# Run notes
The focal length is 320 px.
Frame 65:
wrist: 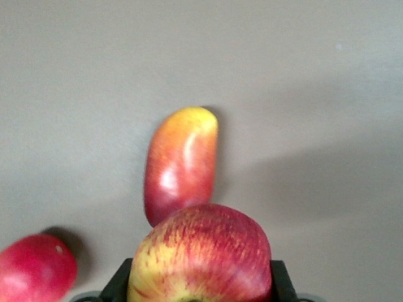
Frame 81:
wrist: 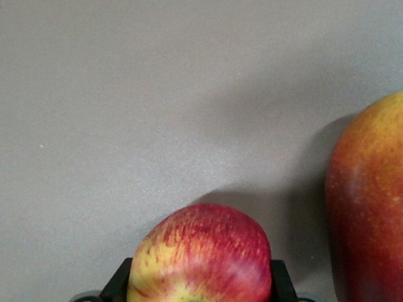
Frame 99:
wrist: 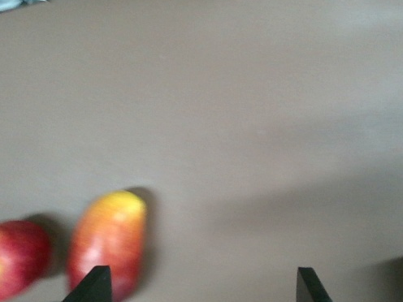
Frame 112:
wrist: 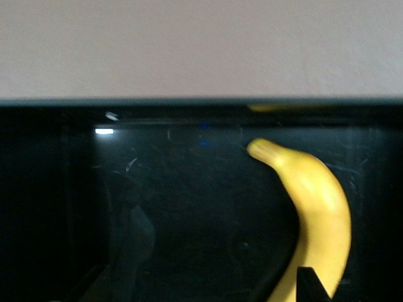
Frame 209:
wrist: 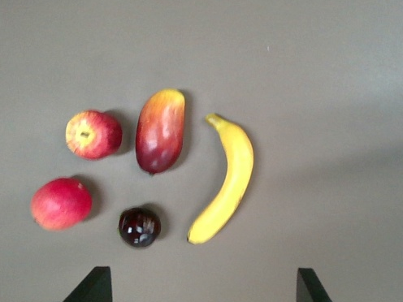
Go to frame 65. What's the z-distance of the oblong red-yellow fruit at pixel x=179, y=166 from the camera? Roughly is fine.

27 centimetres.

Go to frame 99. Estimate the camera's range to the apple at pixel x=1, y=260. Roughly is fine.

28 centimetres.

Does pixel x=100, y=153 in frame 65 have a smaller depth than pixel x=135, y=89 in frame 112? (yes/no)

No.

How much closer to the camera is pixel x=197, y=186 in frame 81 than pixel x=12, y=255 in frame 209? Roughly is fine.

35 centimetres.

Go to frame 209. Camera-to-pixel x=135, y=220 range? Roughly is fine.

45 centimetres.

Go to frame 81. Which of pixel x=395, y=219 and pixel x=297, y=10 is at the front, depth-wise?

Pixel x=395, y=219.

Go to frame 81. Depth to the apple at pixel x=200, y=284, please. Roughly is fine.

12 centimetres.

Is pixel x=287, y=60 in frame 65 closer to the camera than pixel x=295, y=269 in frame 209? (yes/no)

Yes.

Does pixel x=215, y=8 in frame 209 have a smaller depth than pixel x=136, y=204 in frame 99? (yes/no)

No.

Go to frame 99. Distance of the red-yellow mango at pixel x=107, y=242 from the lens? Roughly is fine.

28 centimetres.

